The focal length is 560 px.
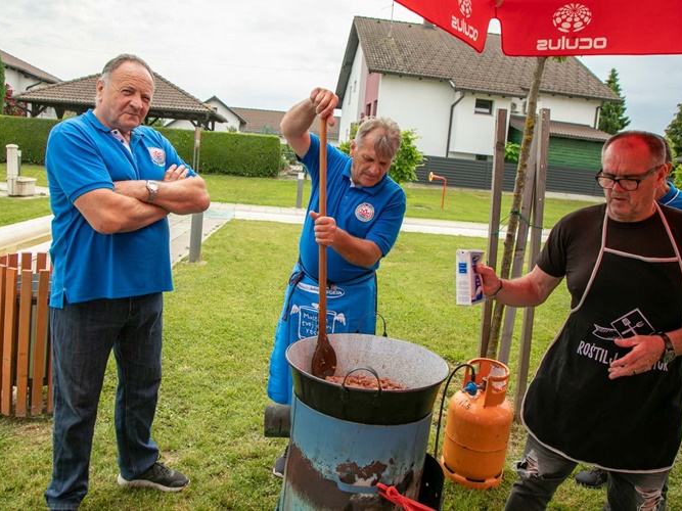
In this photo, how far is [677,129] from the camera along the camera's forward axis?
45051mm

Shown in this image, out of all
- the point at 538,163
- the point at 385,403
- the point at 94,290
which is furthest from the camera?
the point at 538,163

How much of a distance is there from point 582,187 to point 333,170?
2791 cm

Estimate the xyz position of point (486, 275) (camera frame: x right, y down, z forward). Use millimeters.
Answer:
(656, 90, 2544)

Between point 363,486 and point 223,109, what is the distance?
6091 centimetres

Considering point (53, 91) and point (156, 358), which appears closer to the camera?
point (156, 358)

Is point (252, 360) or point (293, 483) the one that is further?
point (252, 360)

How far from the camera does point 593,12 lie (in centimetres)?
306

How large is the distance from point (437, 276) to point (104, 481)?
6.45 m

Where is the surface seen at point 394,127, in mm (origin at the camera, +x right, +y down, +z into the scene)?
(260, -629, 2751)

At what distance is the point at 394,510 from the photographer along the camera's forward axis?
2.05 m

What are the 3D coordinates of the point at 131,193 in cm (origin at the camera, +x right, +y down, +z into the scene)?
(-89, -26, 238)

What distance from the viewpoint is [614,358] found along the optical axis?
2.19 metres

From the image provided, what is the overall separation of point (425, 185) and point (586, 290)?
82.6 feet

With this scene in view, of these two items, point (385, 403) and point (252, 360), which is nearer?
point (385, 403)

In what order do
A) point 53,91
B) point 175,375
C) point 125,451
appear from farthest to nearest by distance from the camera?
1. point 53,91
2. point 175,375
3. point 125,451

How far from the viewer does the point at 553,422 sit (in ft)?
7.68

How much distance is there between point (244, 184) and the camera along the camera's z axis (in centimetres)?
2120

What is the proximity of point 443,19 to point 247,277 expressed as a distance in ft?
17.7

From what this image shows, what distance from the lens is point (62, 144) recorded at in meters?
2.24

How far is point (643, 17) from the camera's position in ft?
9.79

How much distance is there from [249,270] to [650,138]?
632 cm

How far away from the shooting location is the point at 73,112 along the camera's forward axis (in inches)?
1042
